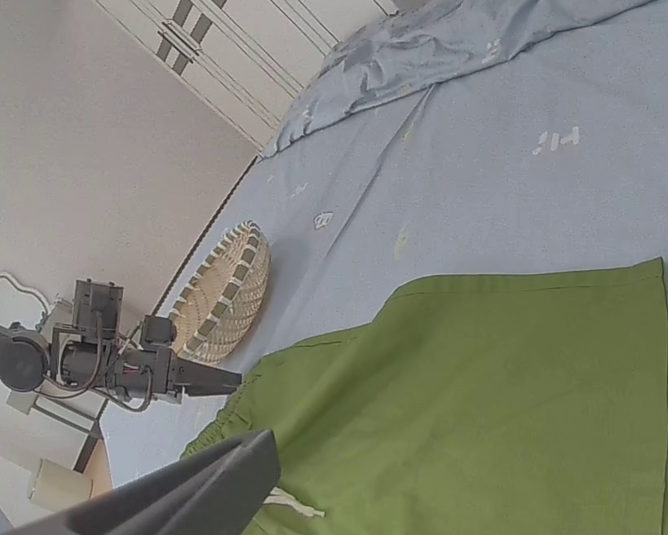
* **range the surface at (413,66) to the surface at (487,130) (inches):** 13.1
* **more distant of the surface at (413,66) / the surface at (343,426):** surface at (413,66)
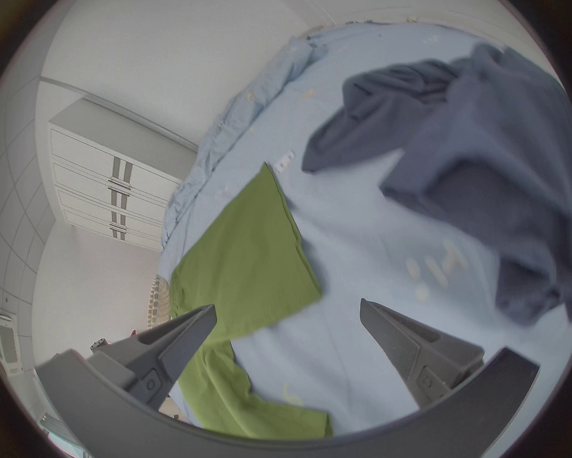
* **range the surface at (223,270) to the surface at (368,327) (inches):** 10.0
* **more distant of the surface at (237,194) / the surface at (223,270):** surface at (237,194)
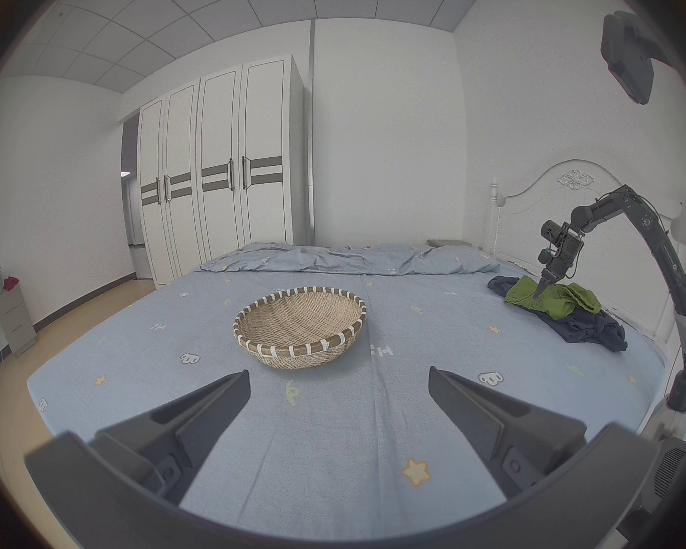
* **range the surface at (322,191) to the surface at (186,270) (inches):** 57.2
* **more distant of the surface at (424,356) / the surface at (186,270):** surface at (186,270)
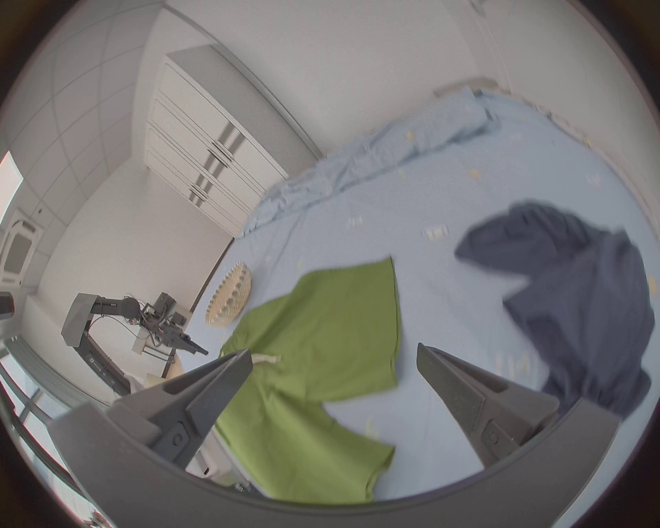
* **range the surface at (311,302) to the surface at (209,212) (inches):** 93.4
* **more distant of the surface at (209,212) / the surface at (347,353):** surface at (209,212)
